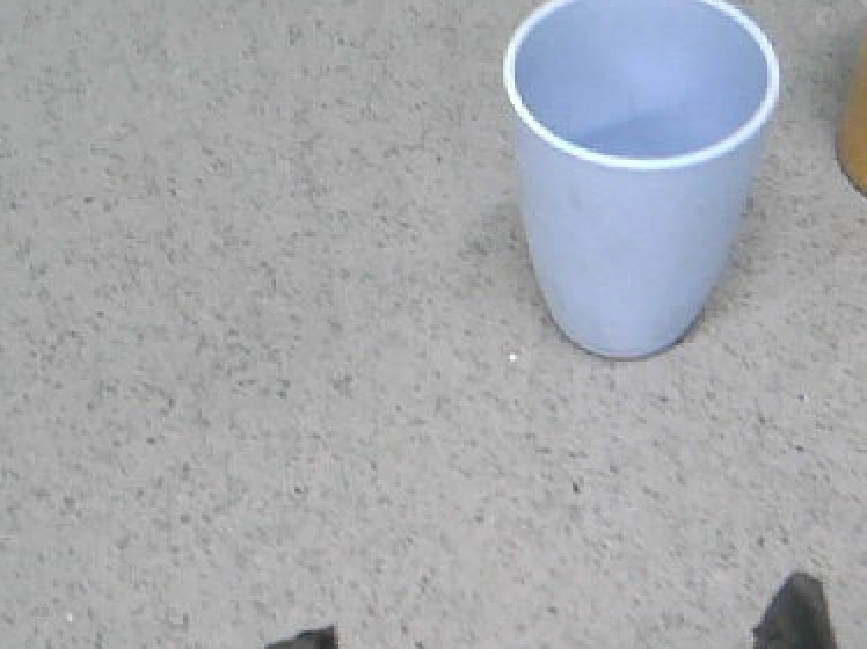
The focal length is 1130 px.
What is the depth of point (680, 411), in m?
0.389
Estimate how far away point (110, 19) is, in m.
0.500
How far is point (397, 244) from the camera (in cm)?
43.1
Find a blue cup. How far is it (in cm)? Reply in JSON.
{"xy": [643, 82], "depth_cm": 36.5}
